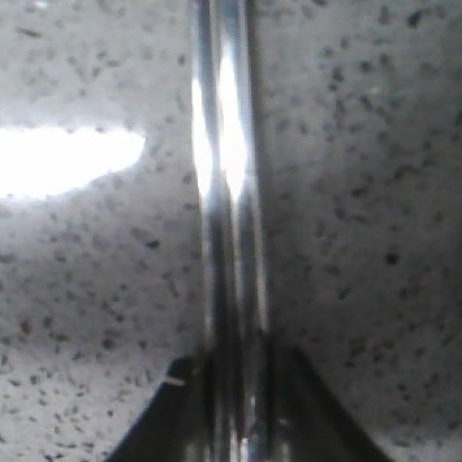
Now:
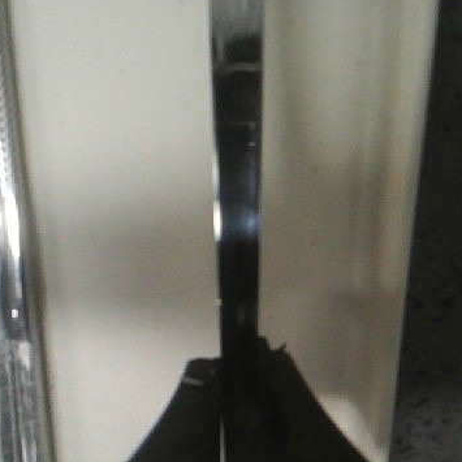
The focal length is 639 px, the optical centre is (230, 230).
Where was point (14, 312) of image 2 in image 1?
out of view
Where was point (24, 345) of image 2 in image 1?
out of view
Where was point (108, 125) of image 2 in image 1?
out of view
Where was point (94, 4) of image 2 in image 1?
out of view
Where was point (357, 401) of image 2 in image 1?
out of view
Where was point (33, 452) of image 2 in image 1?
out of view
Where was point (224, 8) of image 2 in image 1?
out of view
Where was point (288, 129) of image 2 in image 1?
out of view
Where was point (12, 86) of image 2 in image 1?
out of view
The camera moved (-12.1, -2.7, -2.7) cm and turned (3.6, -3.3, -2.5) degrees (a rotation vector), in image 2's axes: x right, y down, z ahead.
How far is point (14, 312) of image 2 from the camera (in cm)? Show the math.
Same point in image 1: out of view, so can't triangulate
Estimated depth ≈ 14.2 cm
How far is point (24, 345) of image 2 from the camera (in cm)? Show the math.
Same point in image 1: out of view, so can't triangulate
Estimated depth ≈ 14.5 cm
